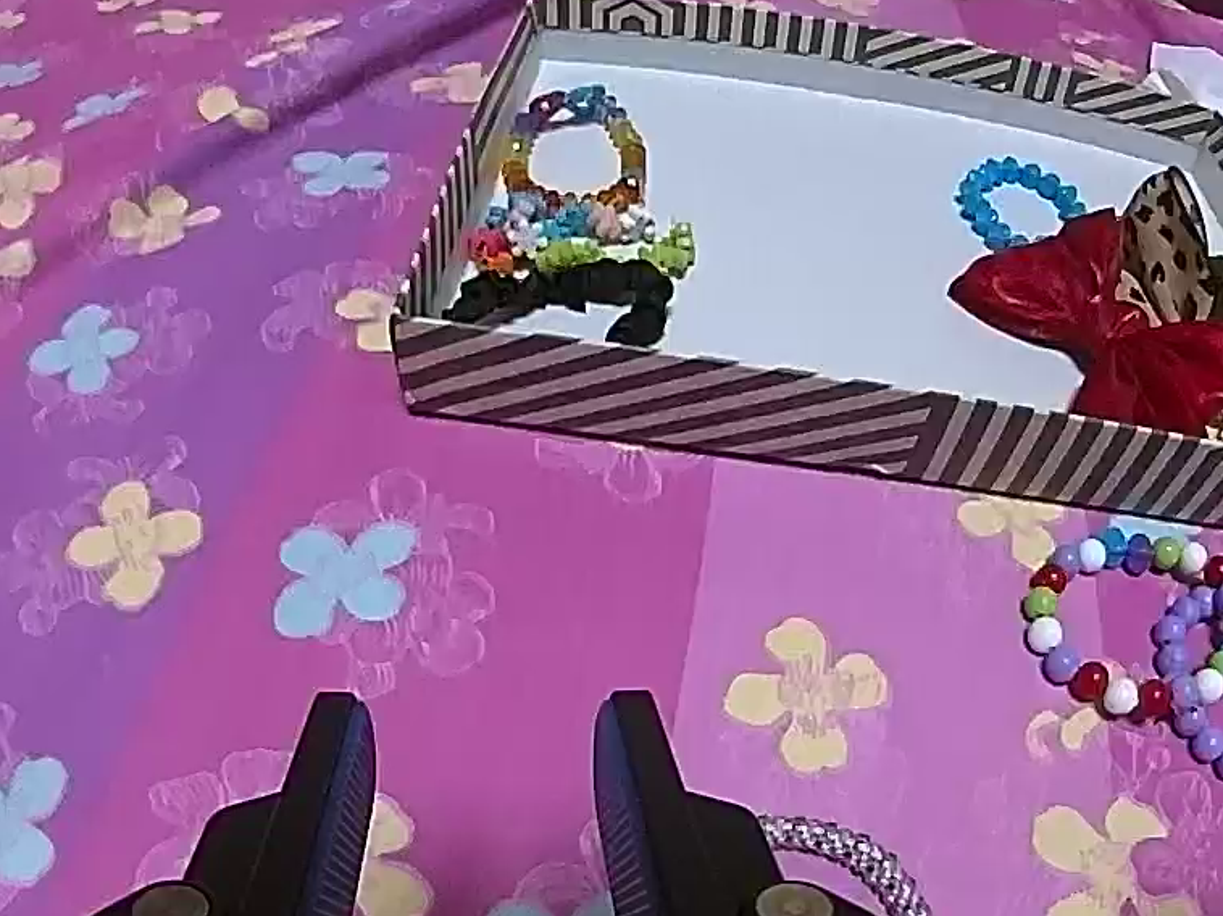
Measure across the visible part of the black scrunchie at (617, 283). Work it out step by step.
Physical span ≈ 6.3 cm
Edges: (468, 279), (668, 307)
Span in the image = √((668 − 468)² + (307 − 279)²) = 202 px
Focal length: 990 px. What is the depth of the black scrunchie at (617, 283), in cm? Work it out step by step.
Distance from the camera = focal length × physical span / span in the image = 990 × 6.3 / 202 = 30.9 cm
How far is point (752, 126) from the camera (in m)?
0.39
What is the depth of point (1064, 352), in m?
0.30
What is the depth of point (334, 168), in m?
0.38
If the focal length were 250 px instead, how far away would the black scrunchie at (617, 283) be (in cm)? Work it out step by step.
Distance from the camera = focal length × physical span / span in the image = 250 × 6.3 / 202 = 7.8 cm
